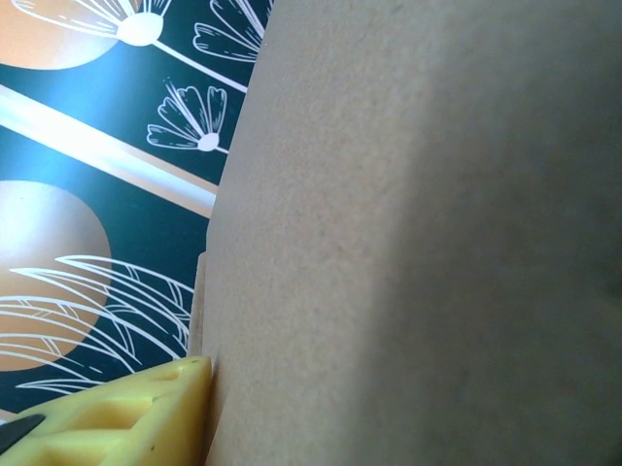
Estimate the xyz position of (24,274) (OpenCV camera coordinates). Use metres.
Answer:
(-0.341, 0.047, 0.456)

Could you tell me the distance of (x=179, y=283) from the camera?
0.492 metres

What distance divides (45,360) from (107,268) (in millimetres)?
132

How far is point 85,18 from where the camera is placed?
0.463 meters

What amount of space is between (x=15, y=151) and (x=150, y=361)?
30.1 cm

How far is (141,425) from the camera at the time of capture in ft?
0.201

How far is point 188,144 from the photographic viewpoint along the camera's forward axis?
1.611 ft

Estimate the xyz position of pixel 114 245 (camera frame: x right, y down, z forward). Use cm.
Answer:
(-24.3, 1.2, 47.6)

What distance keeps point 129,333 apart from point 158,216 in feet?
0.500

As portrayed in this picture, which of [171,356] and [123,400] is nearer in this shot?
[123,400]

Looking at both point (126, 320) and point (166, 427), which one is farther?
point (126, 320)

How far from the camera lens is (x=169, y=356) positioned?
1.612ft

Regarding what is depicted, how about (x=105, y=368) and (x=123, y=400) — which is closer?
(x=123, y=400)

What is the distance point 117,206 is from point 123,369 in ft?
0.674

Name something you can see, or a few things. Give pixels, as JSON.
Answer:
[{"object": "cardboard", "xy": [408, 233]}]

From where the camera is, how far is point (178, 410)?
66 millimetres

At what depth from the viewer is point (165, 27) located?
0.483 m

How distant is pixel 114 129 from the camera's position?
1.552 ft
